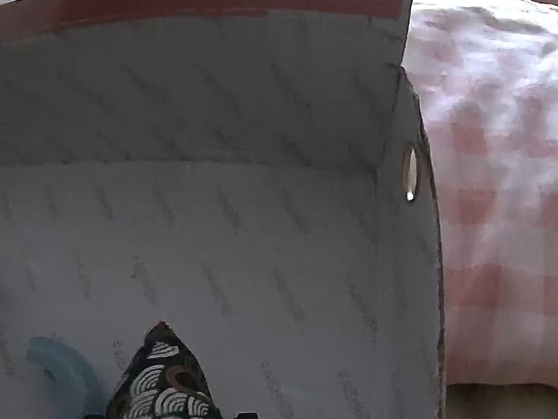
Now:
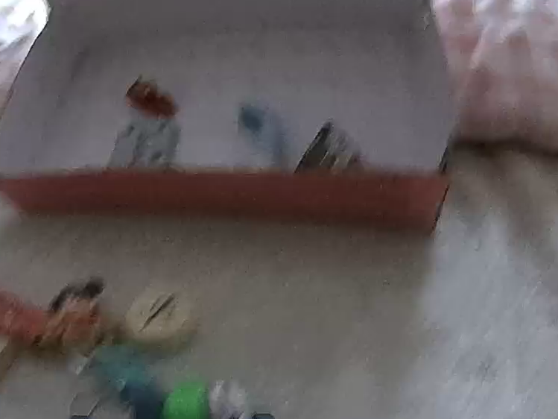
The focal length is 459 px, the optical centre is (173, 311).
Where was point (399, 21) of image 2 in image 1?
[358, 158]
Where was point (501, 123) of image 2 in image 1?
[506, 366]
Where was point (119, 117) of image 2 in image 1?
out of view
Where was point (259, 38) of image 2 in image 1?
[114, 180]
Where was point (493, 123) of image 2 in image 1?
[493, 365]
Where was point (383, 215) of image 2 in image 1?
out of view
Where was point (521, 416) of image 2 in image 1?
out of view
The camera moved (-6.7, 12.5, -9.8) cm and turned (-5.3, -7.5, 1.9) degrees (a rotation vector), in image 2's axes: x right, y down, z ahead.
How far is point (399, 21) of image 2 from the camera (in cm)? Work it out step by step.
In image 1: (358, 158)
Lens distortion: too large to triangulate
Depth ≈ 24.7 cm
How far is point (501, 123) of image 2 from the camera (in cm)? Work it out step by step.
In image 1: (506, 366)
Lens distortion: too large to triangulate
Depth ≈ 22.1 cm
